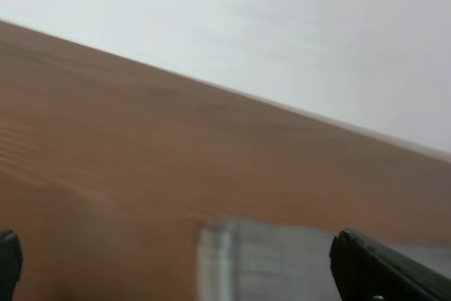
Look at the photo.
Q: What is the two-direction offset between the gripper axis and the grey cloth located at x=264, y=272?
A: right 81mm, down 180mm
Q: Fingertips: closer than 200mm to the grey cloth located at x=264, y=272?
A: no
